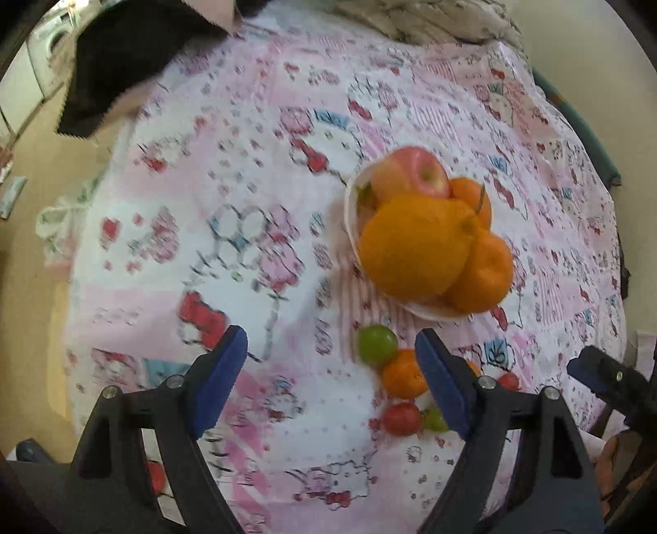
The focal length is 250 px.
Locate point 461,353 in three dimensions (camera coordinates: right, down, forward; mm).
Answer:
(142, 97, 235)

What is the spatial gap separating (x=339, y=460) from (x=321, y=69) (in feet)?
1.76

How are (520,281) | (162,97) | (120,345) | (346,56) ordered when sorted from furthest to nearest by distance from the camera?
(346,56), (520,281), (162,97), (120,345)

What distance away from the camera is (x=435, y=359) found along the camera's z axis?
0.300 ft

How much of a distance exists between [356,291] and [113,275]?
22.9 cm

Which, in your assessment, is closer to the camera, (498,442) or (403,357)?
(498,442)

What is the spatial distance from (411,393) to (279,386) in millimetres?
106

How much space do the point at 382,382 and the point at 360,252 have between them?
115mm

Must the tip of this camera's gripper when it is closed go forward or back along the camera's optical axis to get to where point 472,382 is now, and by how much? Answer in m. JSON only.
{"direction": "back", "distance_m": 0.059}

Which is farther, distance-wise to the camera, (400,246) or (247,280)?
(247,280)

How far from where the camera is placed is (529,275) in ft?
0.98

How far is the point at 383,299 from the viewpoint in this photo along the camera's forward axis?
0.760ft

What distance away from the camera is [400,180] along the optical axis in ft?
0.70

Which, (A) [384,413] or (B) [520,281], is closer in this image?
(A) [384,413]

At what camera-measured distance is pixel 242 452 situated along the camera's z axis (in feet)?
0.47

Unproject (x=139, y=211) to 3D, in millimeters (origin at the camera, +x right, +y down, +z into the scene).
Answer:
(-185, -50, 190)

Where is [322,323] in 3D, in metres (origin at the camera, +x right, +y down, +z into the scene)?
(-0.007, 0.050, 0.206)

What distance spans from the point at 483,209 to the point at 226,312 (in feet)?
0.88

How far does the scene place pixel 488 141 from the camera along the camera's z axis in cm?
41.4

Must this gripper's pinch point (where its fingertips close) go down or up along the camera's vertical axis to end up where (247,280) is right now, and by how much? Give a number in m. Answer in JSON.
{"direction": "up", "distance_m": 0.021}

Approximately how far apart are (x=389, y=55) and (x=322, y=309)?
680 mm

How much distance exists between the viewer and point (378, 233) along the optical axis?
0.589 ft

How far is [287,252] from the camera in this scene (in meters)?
0.22

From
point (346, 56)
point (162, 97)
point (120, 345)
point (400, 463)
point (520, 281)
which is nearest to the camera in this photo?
point (120, 345)

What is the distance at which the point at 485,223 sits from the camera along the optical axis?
0.23 m

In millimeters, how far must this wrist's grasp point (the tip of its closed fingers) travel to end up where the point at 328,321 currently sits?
80

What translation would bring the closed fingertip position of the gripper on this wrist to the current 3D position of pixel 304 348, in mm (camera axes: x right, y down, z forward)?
(-20, 33, 62)
